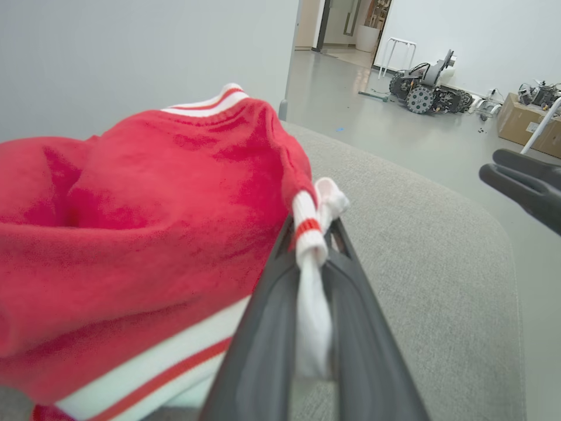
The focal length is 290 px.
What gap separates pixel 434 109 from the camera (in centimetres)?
227.0

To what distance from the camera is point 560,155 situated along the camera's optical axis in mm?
1770

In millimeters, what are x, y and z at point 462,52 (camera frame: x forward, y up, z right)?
(2625, 1580, 1818)

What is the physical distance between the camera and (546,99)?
188.7cm

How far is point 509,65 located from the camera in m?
2.400

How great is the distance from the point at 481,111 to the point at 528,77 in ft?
1.506

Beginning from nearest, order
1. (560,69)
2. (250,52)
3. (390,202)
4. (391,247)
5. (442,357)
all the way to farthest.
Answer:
(442,357), (391,247), (390,202), (250,52), (560,69)

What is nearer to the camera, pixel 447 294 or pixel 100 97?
pixel 447 294

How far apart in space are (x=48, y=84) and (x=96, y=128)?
11.3cm

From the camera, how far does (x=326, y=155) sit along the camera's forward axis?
1.470ft

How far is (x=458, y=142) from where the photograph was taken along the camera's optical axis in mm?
1976

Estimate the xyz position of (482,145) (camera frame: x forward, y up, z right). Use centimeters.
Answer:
(195.8, 48.1, 148.7)

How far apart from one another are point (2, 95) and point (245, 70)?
1.875 ft

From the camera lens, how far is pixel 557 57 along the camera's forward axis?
7.090 ft

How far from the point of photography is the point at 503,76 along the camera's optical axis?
2.458 metres

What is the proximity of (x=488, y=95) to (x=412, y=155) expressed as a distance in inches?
67.45

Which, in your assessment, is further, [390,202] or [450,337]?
[390,202]

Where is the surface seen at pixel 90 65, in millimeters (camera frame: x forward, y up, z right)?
(538, 272, -354)

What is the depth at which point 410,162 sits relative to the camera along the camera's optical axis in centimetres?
162.9

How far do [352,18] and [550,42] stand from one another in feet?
7.630

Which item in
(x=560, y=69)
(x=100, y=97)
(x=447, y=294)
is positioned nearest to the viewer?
(x=447, y=294)

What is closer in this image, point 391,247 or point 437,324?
point 437,324

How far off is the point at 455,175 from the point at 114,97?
1.649 metres
